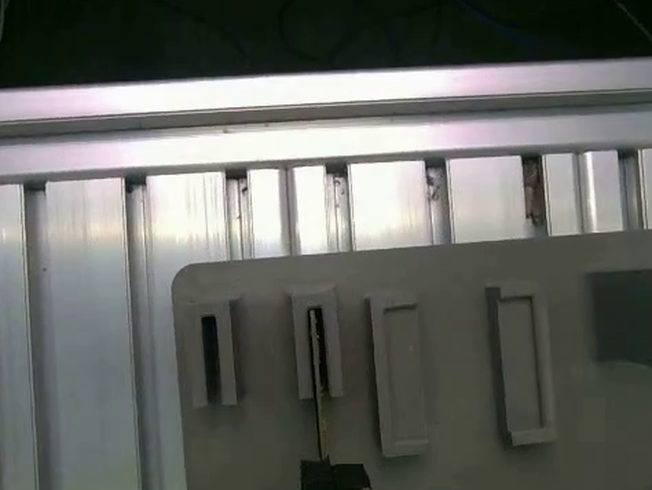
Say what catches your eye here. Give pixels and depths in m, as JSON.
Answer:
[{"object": "grey holder plate", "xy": [447, 486], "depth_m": 0.205}]

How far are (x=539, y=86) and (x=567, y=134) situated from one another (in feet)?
0.07

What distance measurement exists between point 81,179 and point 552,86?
0.19 metres

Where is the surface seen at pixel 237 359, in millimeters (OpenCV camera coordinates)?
(-32, 41, 194)

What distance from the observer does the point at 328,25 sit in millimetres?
1077

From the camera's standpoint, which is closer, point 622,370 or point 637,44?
point 622,370

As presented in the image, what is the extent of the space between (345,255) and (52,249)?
11.5 centimetres

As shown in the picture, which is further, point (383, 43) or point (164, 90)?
point (383, 43)

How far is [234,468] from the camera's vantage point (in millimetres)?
199

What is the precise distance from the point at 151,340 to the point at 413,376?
0.10 m

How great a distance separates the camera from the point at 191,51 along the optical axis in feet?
3.44

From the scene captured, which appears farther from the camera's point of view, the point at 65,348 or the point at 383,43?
the point at 383,43

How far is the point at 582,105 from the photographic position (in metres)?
0.24

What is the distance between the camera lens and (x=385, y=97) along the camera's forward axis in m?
0.22

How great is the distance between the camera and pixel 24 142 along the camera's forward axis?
8.40 inches

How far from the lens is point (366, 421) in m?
0.20

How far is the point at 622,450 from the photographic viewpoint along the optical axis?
212 mm

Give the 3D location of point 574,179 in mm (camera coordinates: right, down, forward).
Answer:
(101, -26, 228)
